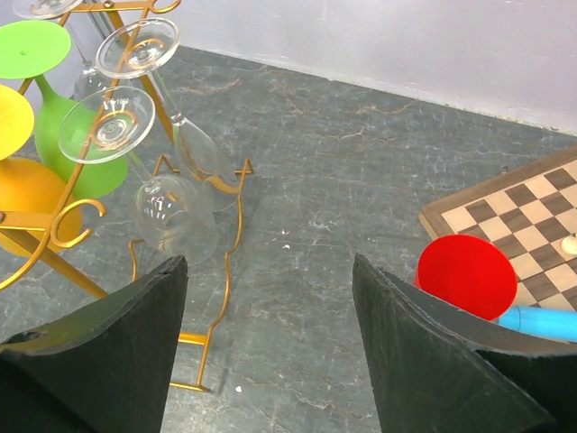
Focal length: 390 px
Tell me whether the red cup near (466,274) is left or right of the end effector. That's right.
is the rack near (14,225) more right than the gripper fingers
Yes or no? no
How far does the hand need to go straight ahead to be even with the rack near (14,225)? Around 6.5 centimetres to go.
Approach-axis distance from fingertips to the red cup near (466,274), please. Approximately 11.4 centimetres.
